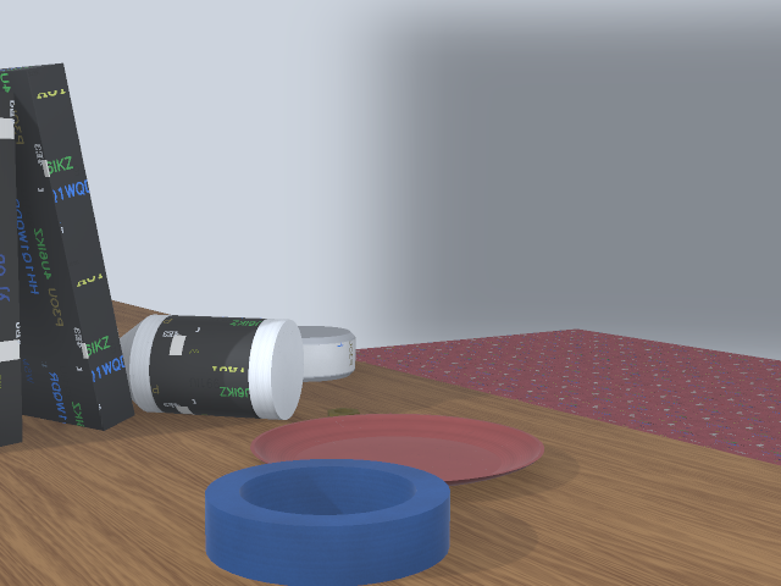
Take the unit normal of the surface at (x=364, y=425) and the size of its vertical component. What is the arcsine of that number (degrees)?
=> 68
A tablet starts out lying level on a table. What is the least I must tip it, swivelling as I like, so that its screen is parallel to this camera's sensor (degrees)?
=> 85
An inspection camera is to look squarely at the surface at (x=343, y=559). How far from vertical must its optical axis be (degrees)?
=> 90
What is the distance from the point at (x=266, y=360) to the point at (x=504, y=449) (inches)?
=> 6.5
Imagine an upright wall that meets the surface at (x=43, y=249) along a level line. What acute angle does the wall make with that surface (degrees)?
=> 13
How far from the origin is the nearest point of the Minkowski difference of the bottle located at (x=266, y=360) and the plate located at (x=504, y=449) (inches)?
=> 1.5
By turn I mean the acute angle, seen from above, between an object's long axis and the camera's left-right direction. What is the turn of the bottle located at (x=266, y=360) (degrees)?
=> 14
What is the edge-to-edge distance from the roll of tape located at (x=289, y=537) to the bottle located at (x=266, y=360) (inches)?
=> 6.9
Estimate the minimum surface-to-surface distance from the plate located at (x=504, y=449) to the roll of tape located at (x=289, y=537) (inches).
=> 0.2
